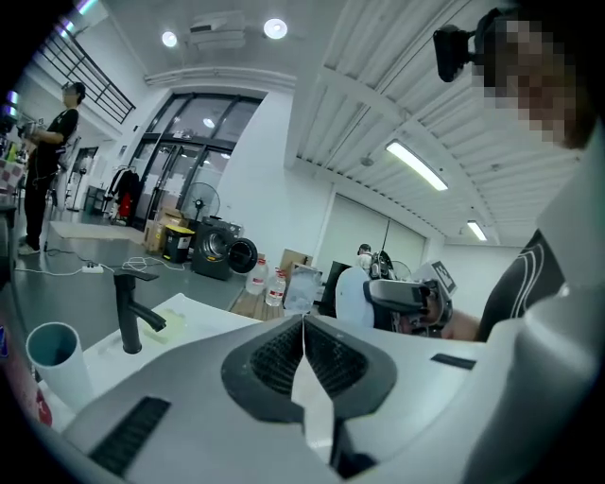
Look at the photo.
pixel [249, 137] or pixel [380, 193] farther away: pixel [380, 193]
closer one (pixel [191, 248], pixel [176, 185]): pixel [191, 248]
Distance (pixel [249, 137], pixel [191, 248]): 2.9 m
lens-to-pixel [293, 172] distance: 3.2 m
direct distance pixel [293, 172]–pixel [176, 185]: 3.2 m
